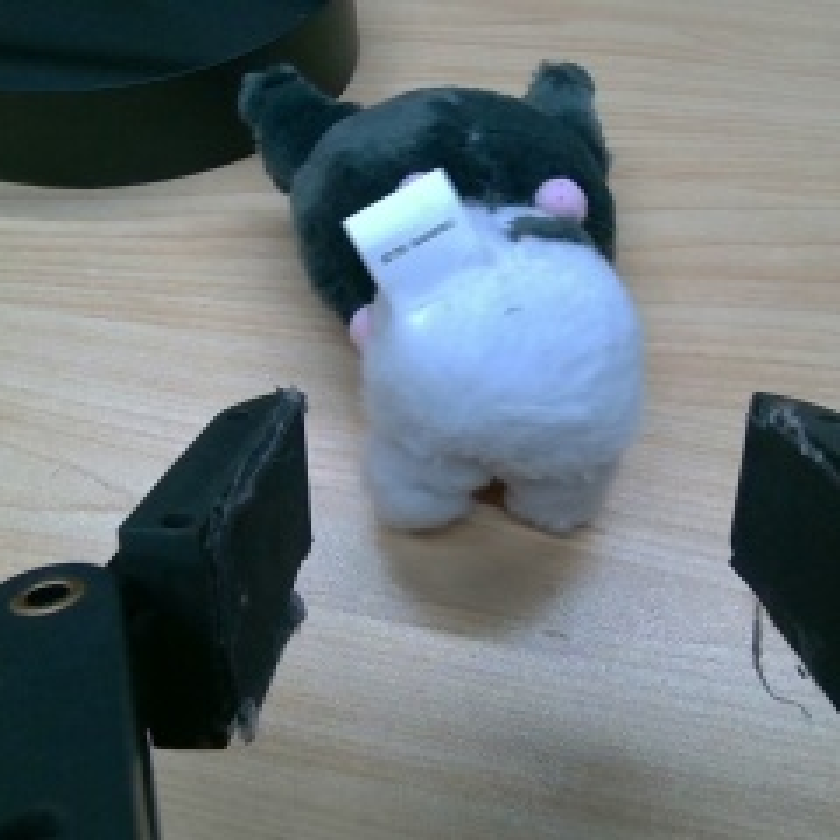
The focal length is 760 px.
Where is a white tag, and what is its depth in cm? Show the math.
Location: (414, 236)
Edge pixels: (370, 266), (464, 213)
Size in the image = √((464 - 370)² + (266 - 213)²) = 108 px
Physical size ≈ 1.7 cm
Distance from the camera = focal length × physical size / size in the image = 760 × 1.7 / 108 = 12.0 cm
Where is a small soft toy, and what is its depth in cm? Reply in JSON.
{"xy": [502, 341], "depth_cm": 11.7}
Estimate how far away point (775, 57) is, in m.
0.270
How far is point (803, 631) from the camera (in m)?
0.085
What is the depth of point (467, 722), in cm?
13.0
